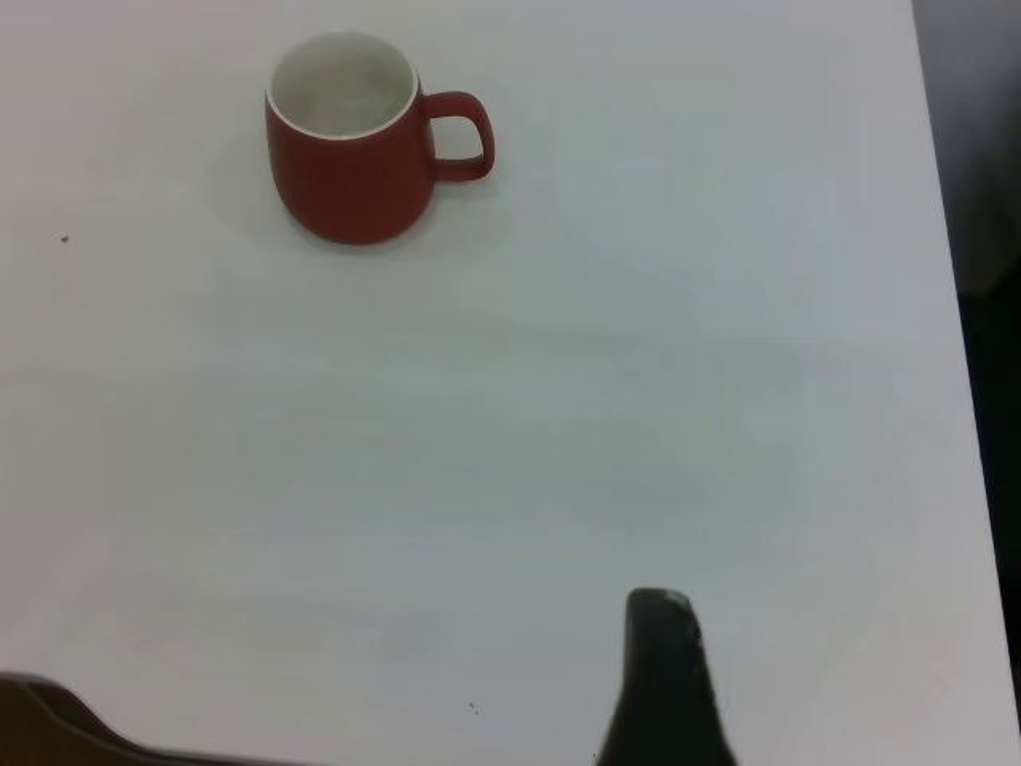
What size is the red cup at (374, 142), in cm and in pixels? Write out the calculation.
Actual size ≈ 11.1 cm
Edges: (305, 42), (422, 211)
Apparent size = √((422 − 305)² + (211 − 42)²) = 206 px
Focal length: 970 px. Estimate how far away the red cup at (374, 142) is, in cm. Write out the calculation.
Distance from the camera = focal length × actual size ÷ apparent size = 970 × 11.1 ÷ 206 = 52.3 cm
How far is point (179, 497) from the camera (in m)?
0.498
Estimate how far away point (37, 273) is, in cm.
56.0
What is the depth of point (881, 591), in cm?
48.8
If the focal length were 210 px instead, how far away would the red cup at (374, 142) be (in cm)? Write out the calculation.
Distance from the camera = focal length × actual size ÷ apparent size = 210 × 11.1 ÷ 206 = 11.3 cm
